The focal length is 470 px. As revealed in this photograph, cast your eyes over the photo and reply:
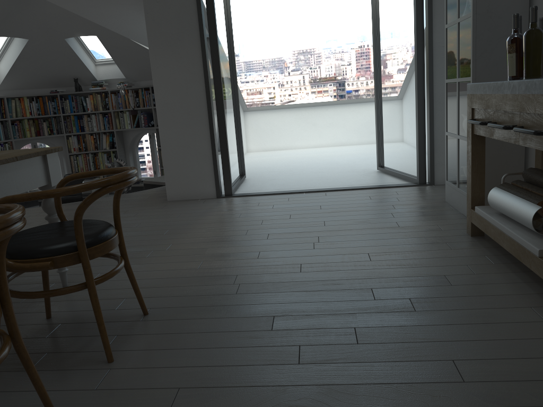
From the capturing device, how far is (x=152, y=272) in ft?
9.25

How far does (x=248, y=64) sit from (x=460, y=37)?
9.10 metres

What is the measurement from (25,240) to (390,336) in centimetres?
151

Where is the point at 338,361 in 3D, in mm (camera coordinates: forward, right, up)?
(1740, 248, -636)

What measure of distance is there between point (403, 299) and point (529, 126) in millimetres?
973

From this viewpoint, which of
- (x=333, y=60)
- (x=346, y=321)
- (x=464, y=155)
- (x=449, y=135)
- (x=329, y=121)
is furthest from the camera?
(x=333, y=60)

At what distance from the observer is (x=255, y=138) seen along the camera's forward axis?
340 inches

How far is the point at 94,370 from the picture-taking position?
1810mm

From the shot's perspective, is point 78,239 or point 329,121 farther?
point 329,121

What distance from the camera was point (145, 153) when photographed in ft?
94.0

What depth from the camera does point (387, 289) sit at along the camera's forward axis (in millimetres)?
2327

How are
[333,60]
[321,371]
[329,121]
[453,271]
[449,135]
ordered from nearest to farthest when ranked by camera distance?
[321,371]
[453,271]
[449,135]
[329,121]
[333,60]

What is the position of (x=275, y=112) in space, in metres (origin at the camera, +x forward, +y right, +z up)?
(8.52, 0.07, 1.39)

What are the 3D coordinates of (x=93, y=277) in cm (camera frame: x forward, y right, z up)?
(183, -70, -34)

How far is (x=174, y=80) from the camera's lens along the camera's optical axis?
465 centimetres

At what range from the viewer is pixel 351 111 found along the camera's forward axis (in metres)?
8.41

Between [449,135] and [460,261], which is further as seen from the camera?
[449,135]

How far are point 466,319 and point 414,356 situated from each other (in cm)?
38

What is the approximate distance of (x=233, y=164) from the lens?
12076 mm

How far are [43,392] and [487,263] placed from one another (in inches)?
85.9

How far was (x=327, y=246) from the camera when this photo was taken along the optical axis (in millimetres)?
3040

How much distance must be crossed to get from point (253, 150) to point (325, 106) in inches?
60.8

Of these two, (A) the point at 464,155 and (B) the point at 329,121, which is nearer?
(B) the point at 329,121
